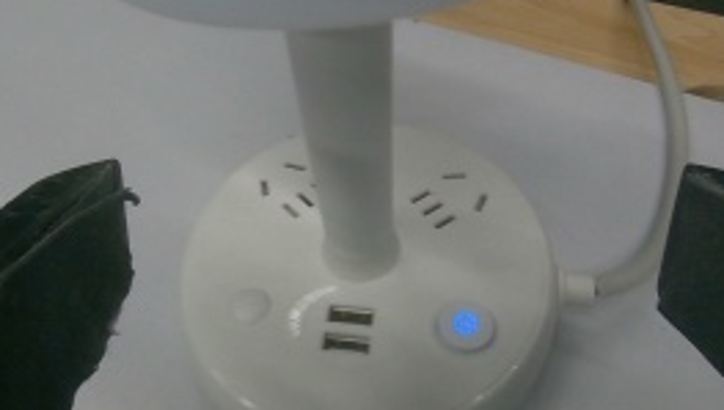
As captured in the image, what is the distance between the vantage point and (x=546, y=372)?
0.195 meters

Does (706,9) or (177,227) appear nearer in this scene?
(177,227)

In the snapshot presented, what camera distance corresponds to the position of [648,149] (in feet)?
0.822

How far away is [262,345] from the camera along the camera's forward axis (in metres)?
0.172

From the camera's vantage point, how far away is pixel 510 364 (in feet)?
0.544

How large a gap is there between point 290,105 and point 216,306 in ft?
0.405

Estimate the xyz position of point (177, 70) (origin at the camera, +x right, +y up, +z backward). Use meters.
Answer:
(-0.095, 0.069, -0.299)

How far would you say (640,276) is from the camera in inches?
7.93

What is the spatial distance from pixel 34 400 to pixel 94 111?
24.5 centimetres

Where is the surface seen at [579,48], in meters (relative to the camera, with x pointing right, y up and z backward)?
(0.118, 0.086, -0.327)

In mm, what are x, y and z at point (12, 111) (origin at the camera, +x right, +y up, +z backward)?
(-174, 46, -285)

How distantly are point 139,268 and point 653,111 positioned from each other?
0.737 ft

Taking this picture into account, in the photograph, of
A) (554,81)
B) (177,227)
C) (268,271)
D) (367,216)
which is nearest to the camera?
(367,216)

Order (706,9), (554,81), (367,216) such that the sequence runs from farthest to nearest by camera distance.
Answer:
(706,9) > (554,81) > (367,216)

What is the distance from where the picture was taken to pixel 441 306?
0.176 metres

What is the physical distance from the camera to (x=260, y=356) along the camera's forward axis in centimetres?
17.0

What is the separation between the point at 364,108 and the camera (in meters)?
0.134

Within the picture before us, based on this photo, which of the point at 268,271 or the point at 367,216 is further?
the point at 268,271

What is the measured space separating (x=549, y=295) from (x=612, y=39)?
208mm

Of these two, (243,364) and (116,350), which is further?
(116,350)

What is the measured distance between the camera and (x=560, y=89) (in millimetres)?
275

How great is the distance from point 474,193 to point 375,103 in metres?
0.077

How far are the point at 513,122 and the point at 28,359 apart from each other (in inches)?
9.05
